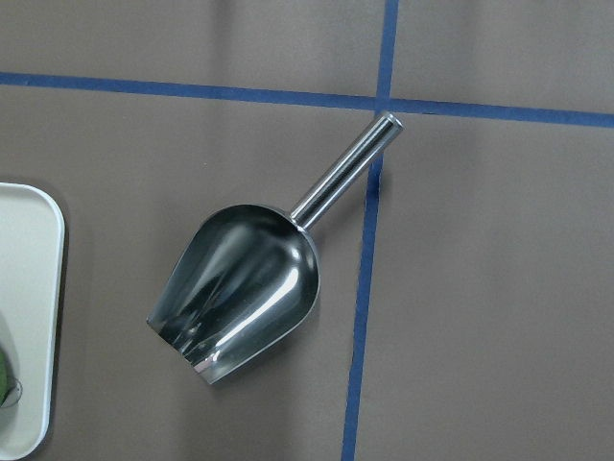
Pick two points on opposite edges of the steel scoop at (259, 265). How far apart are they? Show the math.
Real size ≈ 23.4 cm
Edges: (177, 349), (399, 122)
Size in pixels = √((399 − 177)² + (349 − 122)²) = 318 px
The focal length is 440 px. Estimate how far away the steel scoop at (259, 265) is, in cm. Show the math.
Depth = focal length × real size / size in pixels = 440 × 23.4 / 318 = 32.4 cm
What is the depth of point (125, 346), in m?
0.359
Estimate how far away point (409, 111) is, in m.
0.336
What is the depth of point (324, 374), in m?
0.347
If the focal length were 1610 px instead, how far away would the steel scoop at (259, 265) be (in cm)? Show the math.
Depth = focal length × real size / size in pixels = 1610 × 23.4 / 318 = 118.5 cm
